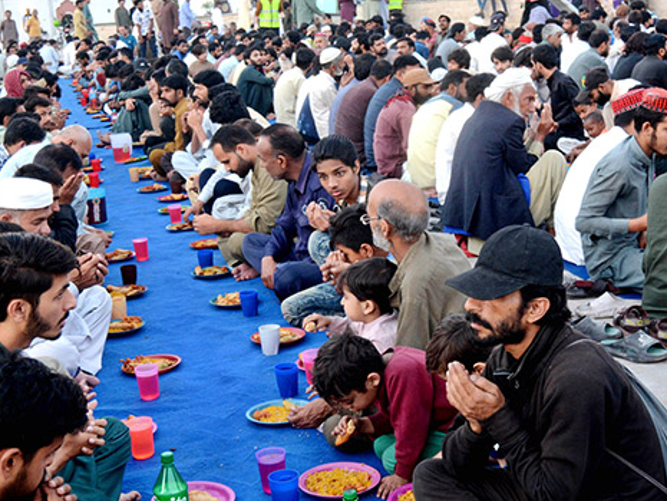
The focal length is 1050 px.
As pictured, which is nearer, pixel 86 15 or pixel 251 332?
pixel 251 332

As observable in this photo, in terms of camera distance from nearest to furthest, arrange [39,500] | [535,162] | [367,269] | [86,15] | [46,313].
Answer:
[39,500], [46,313], [367,269], [535,162], [86,15]

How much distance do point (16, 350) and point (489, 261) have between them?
5.28 feet

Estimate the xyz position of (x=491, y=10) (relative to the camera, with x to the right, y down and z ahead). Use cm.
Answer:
(428, -650, 2857)

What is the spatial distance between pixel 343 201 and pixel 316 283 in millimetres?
786

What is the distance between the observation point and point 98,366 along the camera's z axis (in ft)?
20.0

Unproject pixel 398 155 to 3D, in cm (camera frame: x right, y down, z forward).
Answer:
(61, -89, 991)

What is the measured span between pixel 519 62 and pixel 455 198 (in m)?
3.93

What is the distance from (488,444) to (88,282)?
8.85 feet

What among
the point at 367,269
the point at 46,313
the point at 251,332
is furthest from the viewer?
the point at 251,332

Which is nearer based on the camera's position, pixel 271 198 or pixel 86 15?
pixel 271 198

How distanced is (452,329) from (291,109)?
9.83 meters

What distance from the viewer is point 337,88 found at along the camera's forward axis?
1309 centimetres

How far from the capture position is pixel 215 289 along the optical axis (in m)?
7.77

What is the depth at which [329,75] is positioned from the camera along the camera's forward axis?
12813 millimetres

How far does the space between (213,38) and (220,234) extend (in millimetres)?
17190

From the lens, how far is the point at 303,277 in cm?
692

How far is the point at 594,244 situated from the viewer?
6.91 metres

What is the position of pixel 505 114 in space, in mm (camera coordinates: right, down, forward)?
(1195, -945, 7293)

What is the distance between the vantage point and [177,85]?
38.8 ft

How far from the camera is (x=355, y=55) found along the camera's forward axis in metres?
14.4

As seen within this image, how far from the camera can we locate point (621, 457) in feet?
10.5
